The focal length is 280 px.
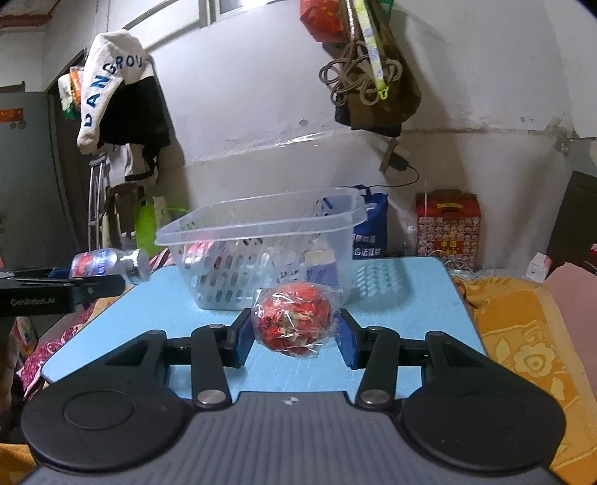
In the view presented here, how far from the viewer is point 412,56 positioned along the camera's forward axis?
789 millimetres

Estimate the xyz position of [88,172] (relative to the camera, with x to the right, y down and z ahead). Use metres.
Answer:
(-1.619, -0.597, 1.667)

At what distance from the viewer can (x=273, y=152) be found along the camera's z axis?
43.26 inches

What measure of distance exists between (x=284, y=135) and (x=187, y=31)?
0.779 m

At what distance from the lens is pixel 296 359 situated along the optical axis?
276 mm

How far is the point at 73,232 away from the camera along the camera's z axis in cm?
195.6

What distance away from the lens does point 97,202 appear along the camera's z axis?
4.653ft

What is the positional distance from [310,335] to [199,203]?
4.242 feet

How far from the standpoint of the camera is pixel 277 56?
939 millimetres

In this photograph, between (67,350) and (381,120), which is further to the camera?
(381,120)

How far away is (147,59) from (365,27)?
3.784ft

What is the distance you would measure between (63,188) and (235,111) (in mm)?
1988

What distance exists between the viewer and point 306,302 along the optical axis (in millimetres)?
131

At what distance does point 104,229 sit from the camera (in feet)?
4.640

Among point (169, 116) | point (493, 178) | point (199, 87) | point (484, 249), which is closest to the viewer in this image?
point (493, 178)

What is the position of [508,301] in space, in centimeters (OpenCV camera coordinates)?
(55.8, 13.8, 56.5)

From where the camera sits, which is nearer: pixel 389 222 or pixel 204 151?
pixel 389 222

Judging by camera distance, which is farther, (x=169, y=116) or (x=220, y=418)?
(x=169, y=116)

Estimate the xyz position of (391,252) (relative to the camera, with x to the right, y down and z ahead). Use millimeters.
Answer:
(390, 11, 1088)

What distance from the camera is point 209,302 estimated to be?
0.386 m

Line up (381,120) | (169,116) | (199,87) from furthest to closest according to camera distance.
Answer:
(169,116), (199,87), (381,120)

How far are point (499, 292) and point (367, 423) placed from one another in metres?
0.807

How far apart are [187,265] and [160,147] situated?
1065 millimetres
